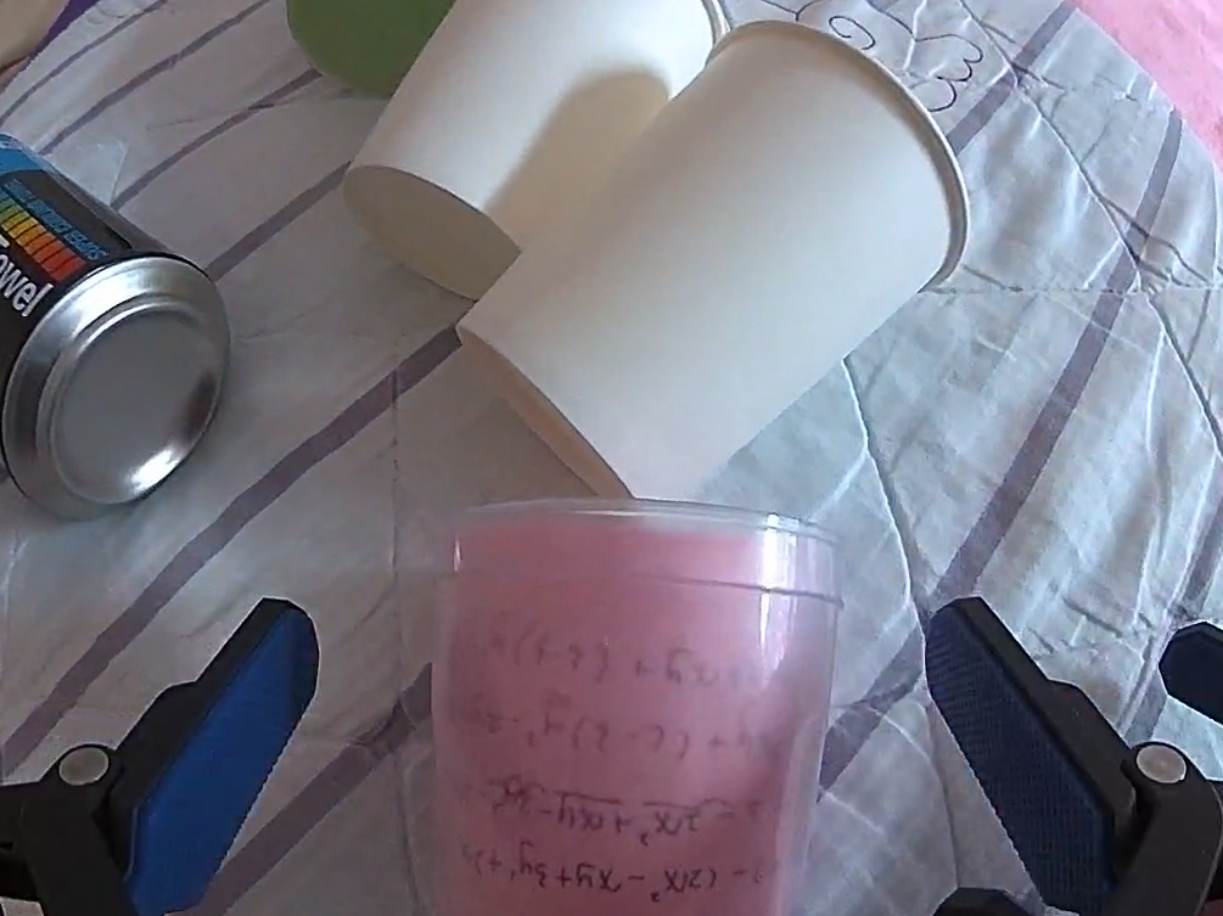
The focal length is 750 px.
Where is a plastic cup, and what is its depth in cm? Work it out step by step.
Position in the image: (791, 196)
Endpoints: (624, 162), (825, 369)
Apparent size = sqrt((825 - 624)^2 + (369 - 162)^2) = 289 px
Physical size ≈ 5.5 cm
Distance = focal length * physical size / apparent size = 750 * 5.5 / 289 = 14.3 cm
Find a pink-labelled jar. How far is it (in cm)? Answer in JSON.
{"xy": [635, 663], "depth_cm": 8.7}
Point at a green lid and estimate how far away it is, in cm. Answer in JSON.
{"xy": [365, 4], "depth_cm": 19.6}
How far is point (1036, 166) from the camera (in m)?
0.212
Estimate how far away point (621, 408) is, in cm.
12.3
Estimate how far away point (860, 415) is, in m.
0.169
